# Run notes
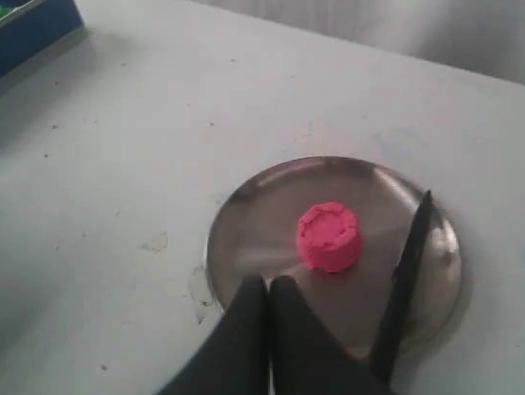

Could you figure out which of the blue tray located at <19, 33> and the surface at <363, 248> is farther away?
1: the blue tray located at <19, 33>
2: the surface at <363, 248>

1

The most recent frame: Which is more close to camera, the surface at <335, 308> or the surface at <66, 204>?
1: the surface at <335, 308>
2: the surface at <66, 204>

1

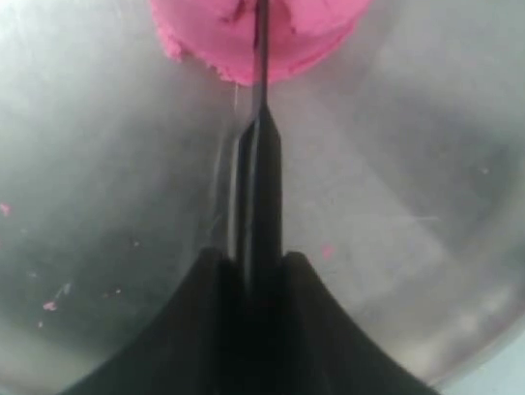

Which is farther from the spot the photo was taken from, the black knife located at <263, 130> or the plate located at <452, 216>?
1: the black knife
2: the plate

2

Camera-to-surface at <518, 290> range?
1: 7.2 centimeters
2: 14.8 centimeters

2

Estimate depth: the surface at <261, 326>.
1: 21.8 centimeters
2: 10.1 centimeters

2

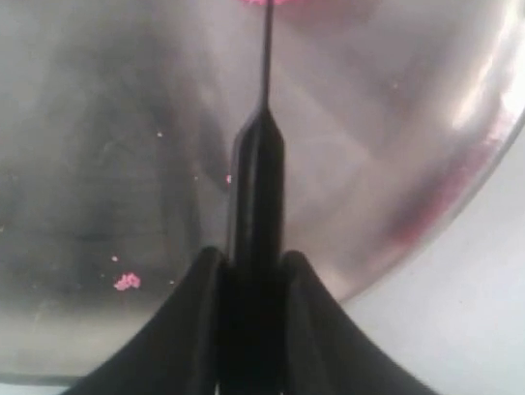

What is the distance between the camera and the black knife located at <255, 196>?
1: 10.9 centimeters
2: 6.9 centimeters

1

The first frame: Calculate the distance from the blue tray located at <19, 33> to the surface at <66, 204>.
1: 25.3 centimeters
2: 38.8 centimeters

2

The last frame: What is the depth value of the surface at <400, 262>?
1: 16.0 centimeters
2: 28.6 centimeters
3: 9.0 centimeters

1

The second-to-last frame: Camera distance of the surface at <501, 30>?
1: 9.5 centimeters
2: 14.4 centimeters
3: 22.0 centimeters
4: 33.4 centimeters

2

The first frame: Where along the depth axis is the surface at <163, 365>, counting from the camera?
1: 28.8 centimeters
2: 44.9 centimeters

2

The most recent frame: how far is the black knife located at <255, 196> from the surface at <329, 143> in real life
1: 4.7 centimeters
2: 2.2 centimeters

1

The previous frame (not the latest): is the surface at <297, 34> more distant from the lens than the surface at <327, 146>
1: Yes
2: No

2

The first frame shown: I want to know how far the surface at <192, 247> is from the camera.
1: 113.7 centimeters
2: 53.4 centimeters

2

